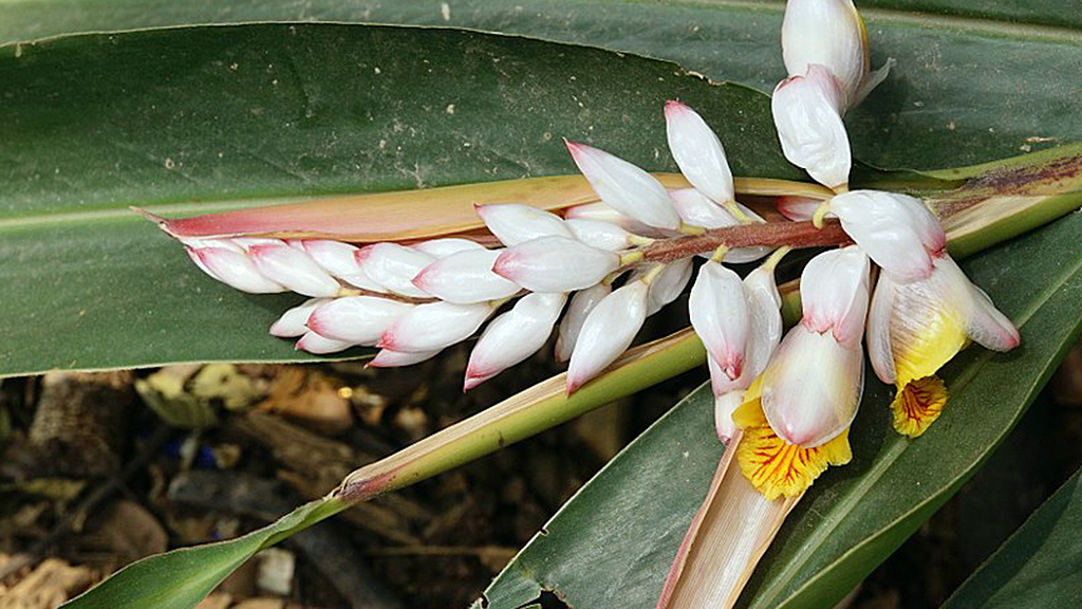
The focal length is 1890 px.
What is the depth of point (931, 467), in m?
0.424
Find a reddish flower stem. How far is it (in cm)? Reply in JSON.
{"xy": [748, 240], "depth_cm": 41.7}
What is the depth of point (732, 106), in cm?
46.9
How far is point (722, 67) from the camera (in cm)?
50.8
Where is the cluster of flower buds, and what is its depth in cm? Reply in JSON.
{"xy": [515, 271], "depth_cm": 40.7}
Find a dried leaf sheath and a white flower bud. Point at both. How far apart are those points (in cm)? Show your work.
Dried leaf sheath: pixel (425, 211), depth: about 44.4 cm
White flower bud: pixel (555, 264), depth: about 40.8 cm
Difference in the image plane: about 3.3 cm
Depth difference = 44.4 - 40.8 = 3.6 cm
Distance = sqrt(difference in the image plane^2 + depth difference^2) = sqrt(3.3^2 + 3.6^2) = 4.9 cm
